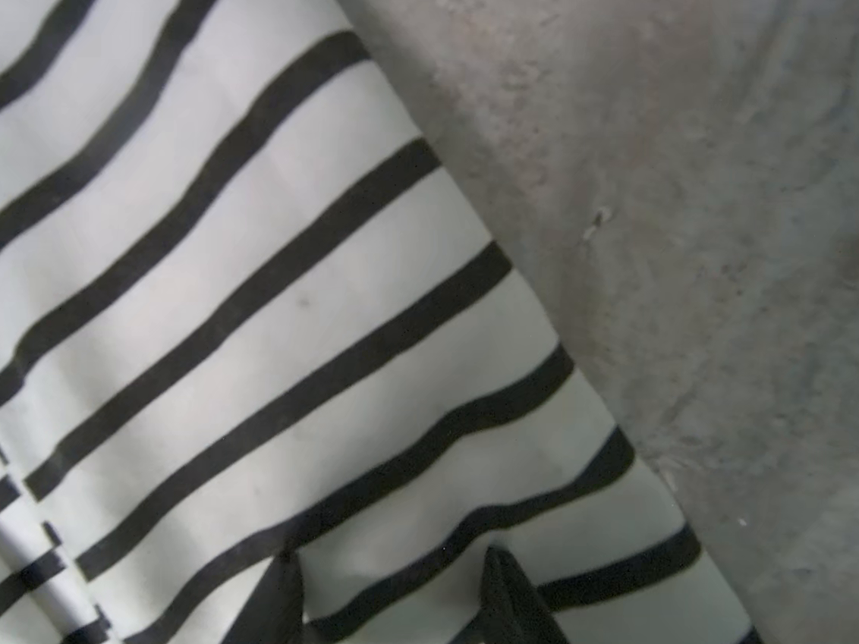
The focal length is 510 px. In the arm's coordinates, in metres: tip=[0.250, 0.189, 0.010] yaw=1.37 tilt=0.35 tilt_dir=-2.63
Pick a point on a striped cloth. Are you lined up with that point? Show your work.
Striped cloth: at (92, 319)
Where the gripper would land: (379, 580)
Offset right in the picture ~ -0.052 m
Offset up in the picture ~ 0.045 m
Picture right, in the arm's axes = (cos(yaw), sin(yaw)) = (cos(1.37), sin(1.37)) = (0.199, 0.980)
Picture up, in the arm's axes = (-sin(yaw), cos(yaw)) = (-0.980, 0.199)
Move = offset right * picture right + offset up * picture up = -0.052 * (0.199, 0.980) + 0.045 * (-0.980, 0.199) = (-0.054, -0.042) m
Goal = tip + move = (0.250, 0.189) + (-0.054, -0.042) = (0.196, 0.147) m
Length of the move = sqrt((-0.054)**2 + (-0.042)**2) = 0.068 m
Lined up (within 0.02 m)? 0.068 >= 0.02, so no
